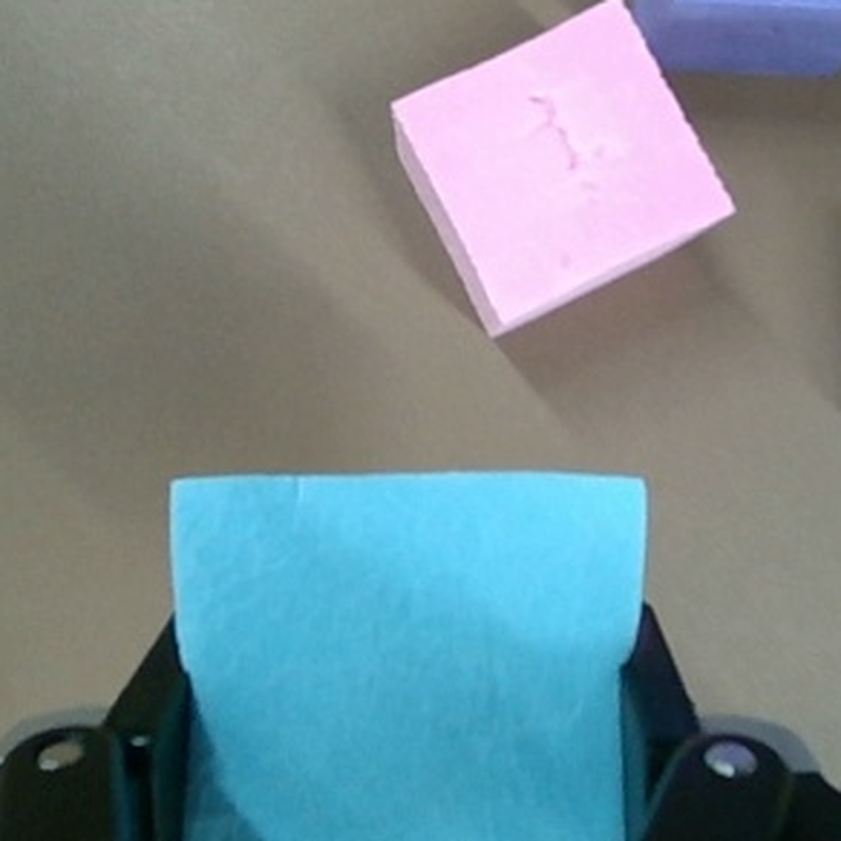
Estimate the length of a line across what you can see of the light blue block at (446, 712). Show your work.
Real size ≈ 4.9 cm
Opposite edges: (197, 712), (617, 712)
Size in pixels = 617 - 197 = 420 px
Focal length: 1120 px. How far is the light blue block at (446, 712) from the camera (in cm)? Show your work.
Depth = focal length · real size / size in pixels = 1120 · 4.9 / 420 = 13.1 cm
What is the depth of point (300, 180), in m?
0.325
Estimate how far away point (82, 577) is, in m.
0.311
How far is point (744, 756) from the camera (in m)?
0.115
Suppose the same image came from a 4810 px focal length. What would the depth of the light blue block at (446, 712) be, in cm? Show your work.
Depth = focal length · real size / size in pixels = 4810 · 4.9 / 420 = 56.1 cm
